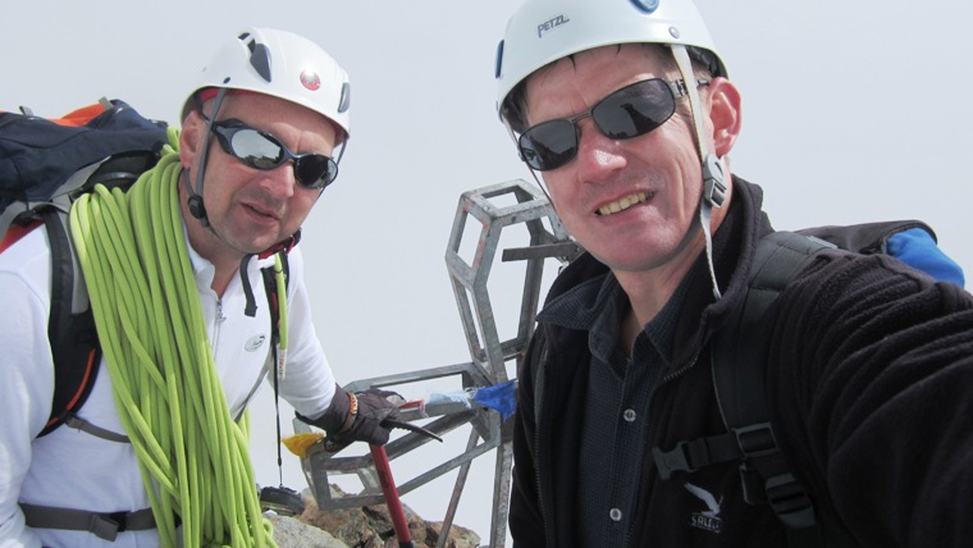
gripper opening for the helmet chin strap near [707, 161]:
13 millimetres
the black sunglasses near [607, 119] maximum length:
170 millimetres
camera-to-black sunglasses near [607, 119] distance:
848 millimetres
